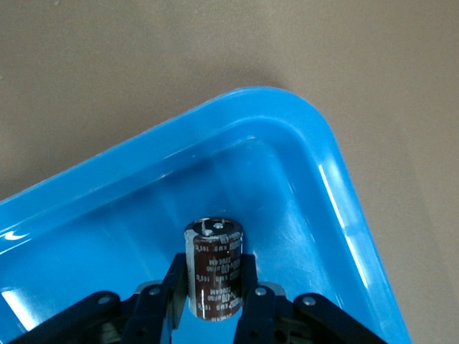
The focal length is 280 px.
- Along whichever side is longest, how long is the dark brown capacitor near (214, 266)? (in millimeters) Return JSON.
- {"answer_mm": 52}
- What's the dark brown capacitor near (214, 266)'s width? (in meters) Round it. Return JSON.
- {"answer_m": 0.03}
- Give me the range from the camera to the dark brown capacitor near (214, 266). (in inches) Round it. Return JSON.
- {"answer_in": 5}
